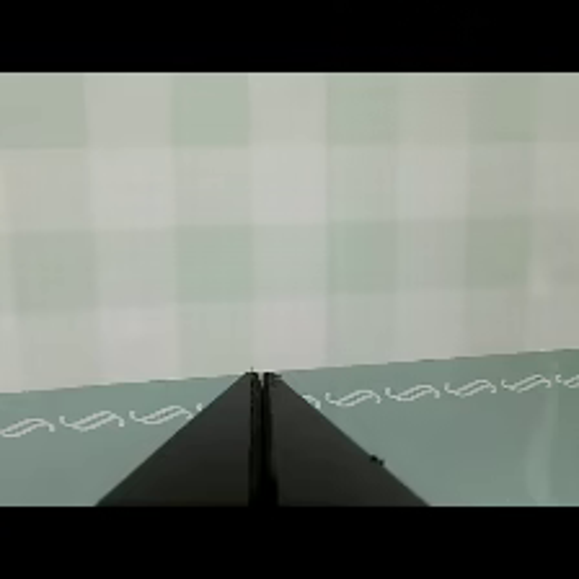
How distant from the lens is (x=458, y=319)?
34.7 centimetres

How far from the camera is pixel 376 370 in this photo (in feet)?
1.13

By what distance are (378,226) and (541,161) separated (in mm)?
99

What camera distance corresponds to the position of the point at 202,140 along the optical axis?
0.31 meters

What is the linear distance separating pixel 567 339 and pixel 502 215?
8.6 cm

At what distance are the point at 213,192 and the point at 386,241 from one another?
0.314 feet

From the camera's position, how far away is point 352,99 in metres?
0.32

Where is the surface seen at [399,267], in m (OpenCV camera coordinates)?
(0.070, -0.017, 0.336)

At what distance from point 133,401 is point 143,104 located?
149 millimetres

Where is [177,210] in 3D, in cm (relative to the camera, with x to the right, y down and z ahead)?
(-4.6, -4.4, 31.0)

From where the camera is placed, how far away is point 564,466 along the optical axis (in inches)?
14.78

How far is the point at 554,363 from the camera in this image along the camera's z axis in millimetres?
363

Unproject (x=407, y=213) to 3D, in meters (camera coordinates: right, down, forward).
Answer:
(0.073, -0.046, 0.332)

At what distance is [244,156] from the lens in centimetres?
31.1

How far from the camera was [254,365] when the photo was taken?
330mm

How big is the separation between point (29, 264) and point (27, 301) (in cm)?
1.8

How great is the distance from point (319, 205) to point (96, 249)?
4.51 inches

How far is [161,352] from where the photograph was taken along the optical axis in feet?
1.05
